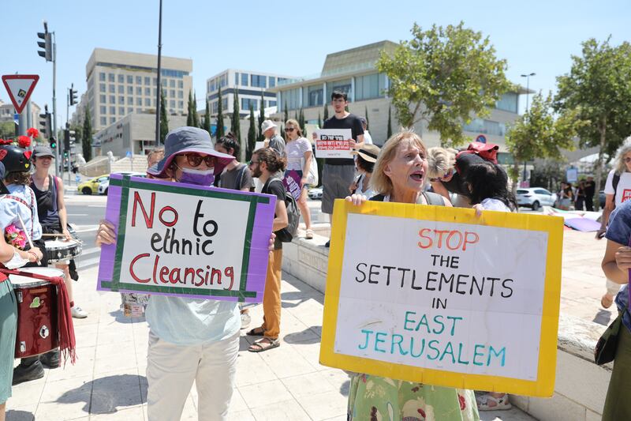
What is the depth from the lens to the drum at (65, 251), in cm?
476.2
